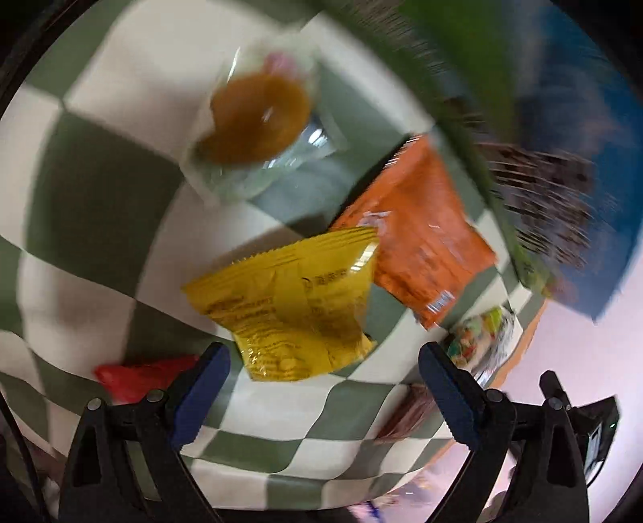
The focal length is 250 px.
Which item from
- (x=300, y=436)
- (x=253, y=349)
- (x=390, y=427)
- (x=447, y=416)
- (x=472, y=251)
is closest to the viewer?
(x=447, y=416)

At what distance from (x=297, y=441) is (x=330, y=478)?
103mm

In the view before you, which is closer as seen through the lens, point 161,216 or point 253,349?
point 161,216

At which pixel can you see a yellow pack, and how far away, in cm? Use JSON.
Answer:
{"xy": [289, 306], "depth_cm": 11.1}

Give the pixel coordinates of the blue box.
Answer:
(563, 161)

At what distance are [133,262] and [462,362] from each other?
263 mm

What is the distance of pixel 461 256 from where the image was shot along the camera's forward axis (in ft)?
0.45

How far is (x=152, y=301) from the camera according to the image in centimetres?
9.2

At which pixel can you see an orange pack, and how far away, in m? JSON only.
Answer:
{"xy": [418, 237], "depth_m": 0.123}

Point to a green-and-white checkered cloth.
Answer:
(101,193)

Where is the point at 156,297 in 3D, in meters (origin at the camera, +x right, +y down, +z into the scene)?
(-0.075, 0.010, 0.092)

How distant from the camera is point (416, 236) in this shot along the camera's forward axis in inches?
4.82

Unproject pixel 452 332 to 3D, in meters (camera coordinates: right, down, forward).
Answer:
(0.113, 0.051, 0.192)

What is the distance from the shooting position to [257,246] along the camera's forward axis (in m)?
0.11

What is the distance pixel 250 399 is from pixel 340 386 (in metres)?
0.06

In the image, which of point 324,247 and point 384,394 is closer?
point 324,247

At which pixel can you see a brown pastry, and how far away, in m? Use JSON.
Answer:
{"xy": [257, 121], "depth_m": 0.073}

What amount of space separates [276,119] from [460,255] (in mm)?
127

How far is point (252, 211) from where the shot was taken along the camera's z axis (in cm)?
10.0

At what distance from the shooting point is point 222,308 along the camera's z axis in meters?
0.10

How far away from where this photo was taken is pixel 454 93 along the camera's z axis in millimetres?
84

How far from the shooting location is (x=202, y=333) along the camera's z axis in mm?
111

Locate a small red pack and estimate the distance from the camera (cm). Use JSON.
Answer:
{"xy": [137, 378], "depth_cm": 9.2}
